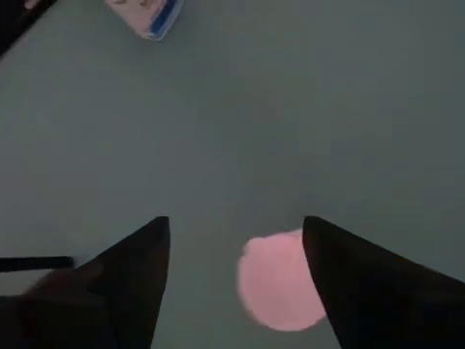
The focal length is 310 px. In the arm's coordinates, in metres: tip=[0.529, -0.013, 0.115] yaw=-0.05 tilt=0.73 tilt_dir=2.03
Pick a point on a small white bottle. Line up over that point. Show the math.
Small white bottle: pixel (153, 24)
Spot straight below the gripper: (294, 248)
Offset right in the picture ≈ -0.100 m
Offset up in the picture ≈ 0.189 m
Picture right, in the arm's axes = (cos(yaw), sin(yaw)) = (cos(-0.05), sin(-0.05)) = (0.999, -0.050)
Picture up, in the arm's axes = (-sin(yaw), cos(yaw)) = (0.050, 0.999)
Move = offset right * picture right + offset up * picture up = -0.100 * (0.999, -0.050) + 0.189 * (0.050, 0.999) = (-0.090, 0.194) m
Goal = tip + move = (0.529, -0.013) + (-0.090, 0.194) = (0.439, 0.181) m
Length of the move = sqrt((-0.090)^2 + 0.194^2) = 0.214 m
Lined up to begin with (within 0.02 m)? 0.214 >= 0.02, so no
